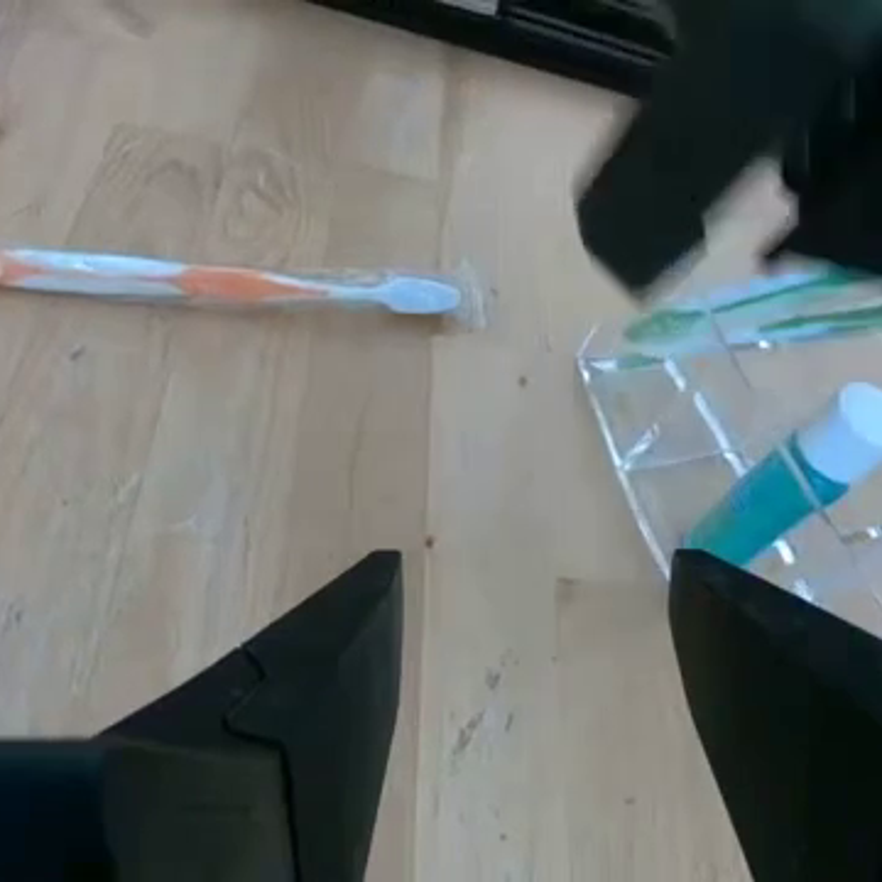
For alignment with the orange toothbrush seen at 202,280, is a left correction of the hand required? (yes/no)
yes
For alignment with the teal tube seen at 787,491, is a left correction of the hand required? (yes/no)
no
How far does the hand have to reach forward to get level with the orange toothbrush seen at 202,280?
19.5 cm along the approach axis.
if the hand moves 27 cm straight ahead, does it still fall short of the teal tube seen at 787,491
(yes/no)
no
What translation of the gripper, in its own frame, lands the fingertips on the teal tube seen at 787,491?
It's 8.7 cm to the right, 4.1 cm down and 12.1 cm forward in the gripper's frame.
